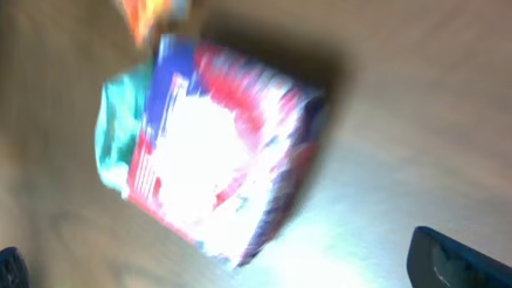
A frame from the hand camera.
tool tip to the package at (228, 132), distance please
I need it in inches.
5.9 inches

